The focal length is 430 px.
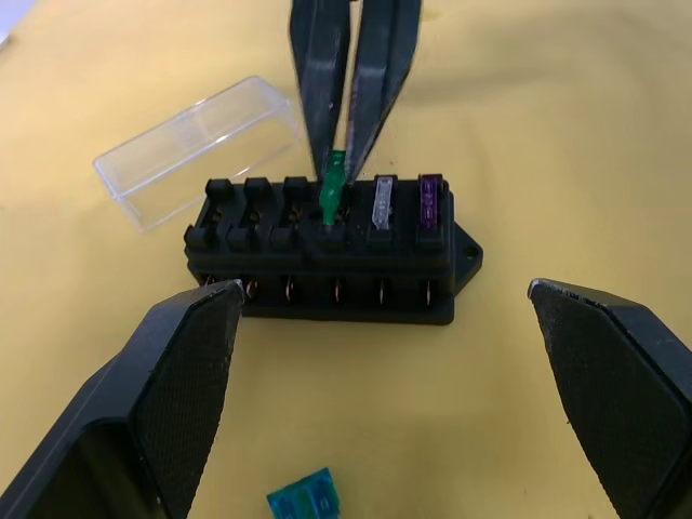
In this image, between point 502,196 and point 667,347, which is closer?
point 667,347

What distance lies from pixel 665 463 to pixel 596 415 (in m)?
0.016

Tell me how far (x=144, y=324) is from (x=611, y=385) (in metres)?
0.080

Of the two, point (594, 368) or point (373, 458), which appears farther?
point (373, 458)

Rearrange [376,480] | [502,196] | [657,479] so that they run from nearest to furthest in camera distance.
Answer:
[657,479] → [376,480] → [502,196]

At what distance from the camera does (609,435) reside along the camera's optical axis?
72 millimetres

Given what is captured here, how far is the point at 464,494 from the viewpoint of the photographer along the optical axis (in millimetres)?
120

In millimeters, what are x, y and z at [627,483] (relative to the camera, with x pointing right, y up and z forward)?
(45, -36, 67)

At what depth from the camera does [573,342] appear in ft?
0.275

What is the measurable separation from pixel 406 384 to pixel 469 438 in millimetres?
27

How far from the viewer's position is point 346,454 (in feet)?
0.439

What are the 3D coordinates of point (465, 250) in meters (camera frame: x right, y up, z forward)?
(0.044, 0.004, 0.159)

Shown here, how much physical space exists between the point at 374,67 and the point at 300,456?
0.119 m

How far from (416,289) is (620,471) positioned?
0.083 metres

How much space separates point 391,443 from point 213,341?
76mm

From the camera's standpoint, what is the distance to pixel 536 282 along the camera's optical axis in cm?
10.1

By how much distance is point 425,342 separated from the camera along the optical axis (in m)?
0.153

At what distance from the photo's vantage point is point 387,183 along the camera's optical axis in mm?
147

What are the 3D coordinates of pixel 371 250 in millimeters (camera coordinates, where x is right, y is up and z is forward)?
(8, 3, 137)

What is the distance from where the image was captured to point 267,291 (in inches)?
6.21

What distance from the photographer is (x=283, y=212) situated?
15.5cm

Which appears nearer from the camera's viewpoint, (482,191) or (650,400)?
(650,400)

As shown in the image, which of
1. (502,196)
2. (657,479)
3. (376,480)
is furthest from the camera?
(502,196)
